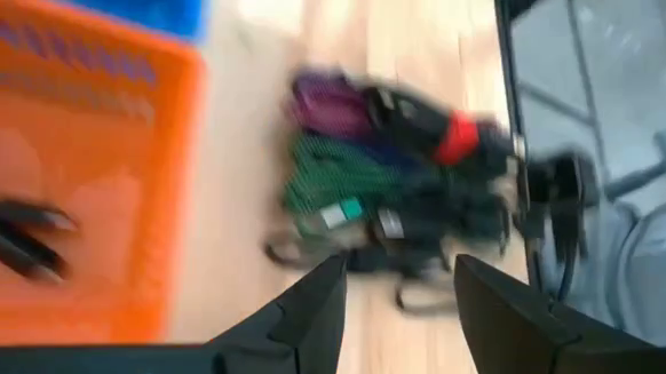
**Question:** How far must the arm move sideways so the gripper is aligned with the red strap, in mm? Reply in plain English.
**Answer:** Should be 43 millimetres right.

**Question:** How far apart are the jaw tips and the orange basket at pixel (x=100, y=79), in mm? Reply in plain English.
**Answer:** Roughly 148 millimetres.

**Question:** Going 52 millimetres along the direction the fingers point: short of the blue basket at pixel (x=172, y=16) still?
**Answer:** yes

**Question:** Would moving the gripper 300 millimetres in its pointing direction leave it still before the red strap?
**Answer:** no

**Question:** Does the blue basket at pixel (x=172, y=16) lie left or right of the jaws? Reply in plain English.
**Answer:** Left, that's it.

**Question:** I'm the arm. In my wrist camera, how far is the red strap above or below where I'm pointing, in mm? Reply in plain English.
**Answer:** Estimate: 17 millimetres up.

